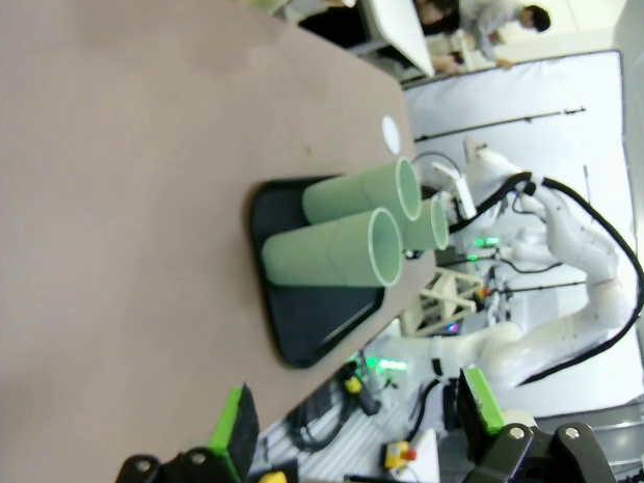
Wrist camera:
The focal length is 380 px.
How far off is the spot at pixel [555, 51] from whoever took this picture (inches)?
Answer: 105.6 inches
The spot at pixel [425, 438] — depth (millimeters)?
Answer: 1141 millimeters
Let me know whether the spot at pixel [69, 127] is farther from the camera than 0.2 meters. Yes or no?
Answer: Yes
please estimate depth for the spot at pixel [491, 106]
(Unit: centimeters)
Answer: 255.3 centimeters
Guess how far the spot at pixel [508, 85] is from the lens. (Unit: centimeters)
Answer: 244.0 centimeters
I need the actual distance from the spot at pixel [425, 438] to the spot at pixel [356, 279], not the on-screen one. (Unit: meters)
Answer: 1.019 meters
